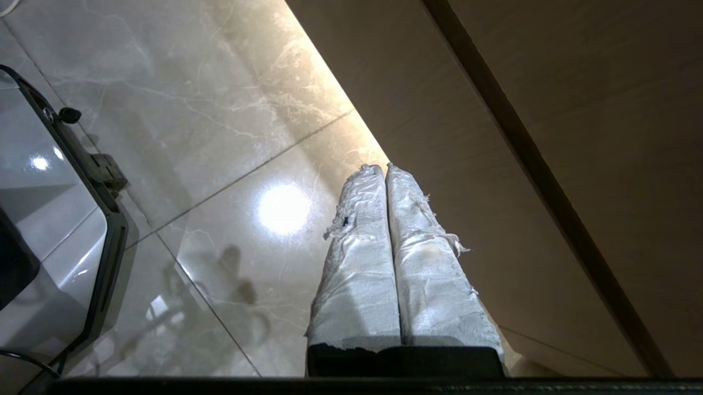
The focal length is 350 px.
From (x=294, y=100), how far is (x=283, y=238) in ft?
0.997

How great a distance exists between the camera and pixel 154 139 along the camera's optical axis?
69.7 cm

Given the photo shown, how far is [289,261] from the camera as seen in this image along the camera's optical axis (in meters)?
0.760

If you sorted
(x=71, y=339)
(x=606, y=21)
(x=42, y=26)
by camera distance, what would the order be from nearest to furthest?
1. (x=606, y=21)
2. (x=71, y=339)
3. (x=42, y=26)

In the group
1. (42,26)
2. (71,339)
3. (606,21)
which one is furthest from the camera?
(42,26)

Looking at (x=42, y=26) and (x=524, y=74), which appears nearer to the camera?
(x=524, y=74)

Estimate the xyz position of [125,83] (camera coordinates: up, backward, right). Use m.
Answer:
(0.223, -0.684, -0.445)

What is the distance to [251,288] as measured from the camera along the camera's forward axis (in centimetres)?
73.3

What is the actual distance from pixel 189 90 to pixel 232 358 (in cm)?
55.2

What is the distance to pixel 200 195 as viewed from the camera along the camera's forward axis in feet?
2.356

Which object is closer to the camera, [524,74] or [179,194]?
[524,74]

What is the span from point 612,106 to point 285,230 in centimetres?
62.5

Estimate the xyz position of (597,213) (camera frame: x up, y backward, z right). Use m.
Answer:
(-0.016, -0.324, 0.226)

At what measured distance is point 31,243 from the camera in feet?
1.380

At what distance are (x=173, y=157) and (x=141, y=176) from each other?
0.069 m

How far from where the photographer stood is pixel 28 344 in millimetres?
420

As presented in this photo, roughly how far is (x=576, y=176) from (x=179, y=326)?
2.335 feet

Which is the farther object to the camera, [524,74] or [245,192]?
[245,192]

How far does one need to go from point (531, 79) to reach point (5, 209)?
584mm

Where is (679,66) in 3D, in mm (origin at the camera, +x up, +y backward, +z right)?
(77, -207, 193)

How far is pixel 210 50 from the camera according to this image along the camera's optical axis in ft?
2.383

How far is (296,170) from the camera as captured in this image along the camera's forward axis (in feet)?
2.555

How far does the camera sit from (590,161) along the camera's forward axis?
0.294 metres
